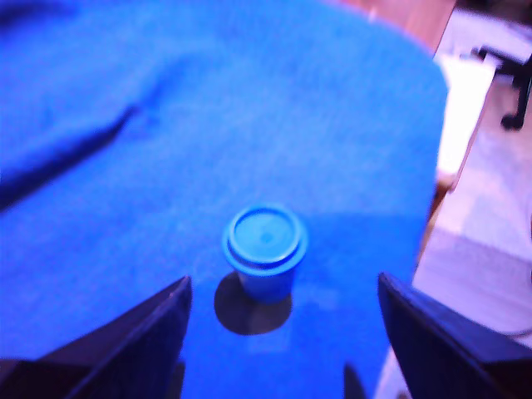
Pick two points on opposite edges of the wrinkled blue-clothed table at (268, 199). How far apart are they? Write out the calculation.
True size ~ 23.0 cm
Opposite edges: (22, 199), (431, 199)
Apparent size = 431 - 22 = 409 px
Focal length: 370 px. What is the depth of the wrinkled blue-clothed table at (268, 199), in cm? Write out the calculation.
Distance = focal length * true size / apparent size = 370 * 23.0 / 409 = 20.8 cm
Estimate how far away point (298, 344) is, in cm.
16.4
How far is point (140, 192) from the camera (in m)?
0.217
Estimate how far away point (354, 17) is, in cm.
34.6
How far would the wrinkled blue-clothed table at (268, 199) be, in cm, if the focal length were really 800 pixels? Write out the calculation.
Distance = focal length * true size / apparent size = 800 * 23.0 / 409 = 45.0 cm
